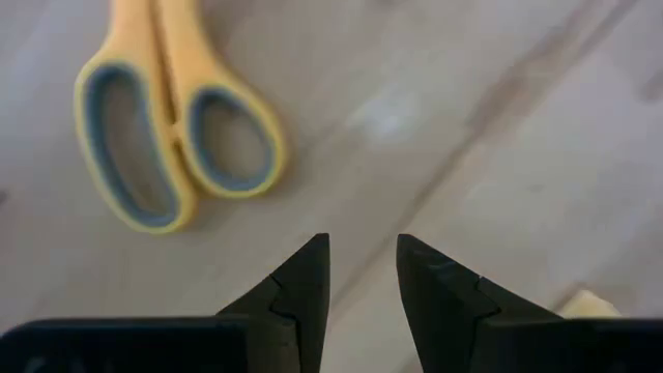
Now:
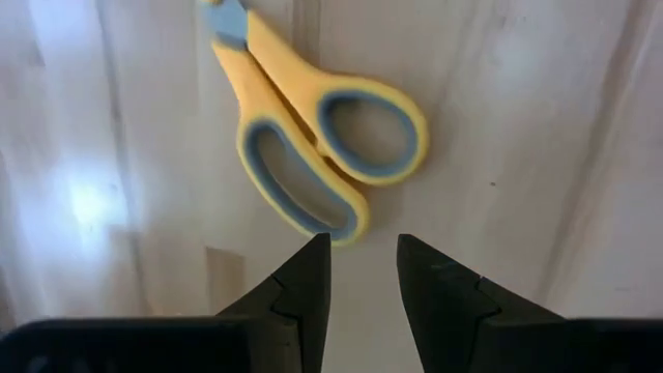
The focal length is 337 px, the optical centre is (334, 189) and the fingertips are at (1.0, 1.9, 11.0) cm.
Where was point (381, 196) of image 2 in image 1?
[211, 204]
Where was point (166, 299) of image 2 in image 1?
out of view
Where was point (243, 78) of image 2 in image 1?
[130, 14]
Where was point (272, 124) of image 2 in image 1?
[137, 80]
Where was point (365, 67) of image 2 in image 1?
[260, 84]
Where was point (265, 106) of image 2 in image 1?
[140, 58]
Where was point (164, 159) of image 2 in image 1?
out of view
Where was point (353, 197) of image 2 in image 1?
[187, 192]
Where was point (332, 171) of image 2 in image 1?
[175, 158]
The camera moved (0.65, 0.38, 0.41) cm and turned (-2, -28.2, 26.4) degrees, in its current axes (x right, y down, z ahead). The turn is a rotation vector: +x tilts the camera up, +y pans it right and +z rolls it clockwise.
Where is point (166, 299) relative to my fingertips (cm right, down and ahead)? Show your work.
Same point in image 1: out of view, so can't triangulate
Estimated depth ≈ 19.2 cm
Right of the camera ≈ -9.7 cm
Down from the camera ≈ 6.4 cm
Offset = (right, down, depth) - fingertips = (-9.7, 6.4, 19.2) - (1.0, 1.9, 11.0) = (-10.7, 4.5, 8.2) cm
Between the fingers? no
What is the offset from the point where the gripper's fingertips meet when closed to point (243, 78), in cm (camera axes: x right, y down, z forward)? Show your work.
Same point in image 1: (130, 14)
Lens distortion: small, but there's too little parallax to triangulate reliably
Estimated depth ≈ 13.2 cm
Right of the camera = (x - centre x) * depth / focal length = (243 - 334) * 13.2 / 337 = -3.6 cm
Down from the camera = (y - centre y) * depth / focal length = (78 - 189) * 13.2 / 337 = -4.3 cm
Offset = (right, down, depth) - fingertips = (-3.6, -4.3, 13.2) - (1.0, 1.9, 11.0) = (-4.6, -6.2, 2.2) cm
Between the fingers? no
